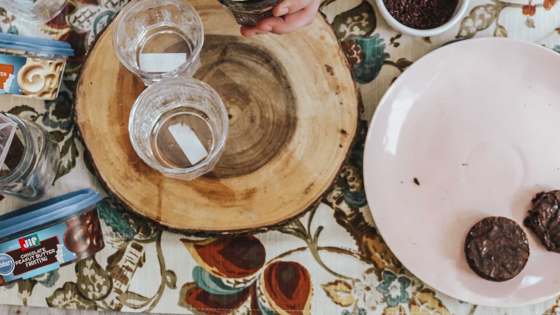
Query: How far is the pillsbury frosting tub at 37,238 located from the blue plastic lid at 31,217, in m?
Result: 0.02 metres or so.
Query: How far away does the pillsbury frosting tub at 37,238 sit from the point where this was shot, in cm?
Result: Its depth is about 59 centimetres.
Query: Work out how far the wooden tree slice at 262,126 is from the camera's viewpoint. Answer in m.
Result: I'd estimate 0.60 metres.
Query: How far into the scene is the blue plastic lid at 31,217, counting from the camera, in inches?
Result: I'd say 23 inches.
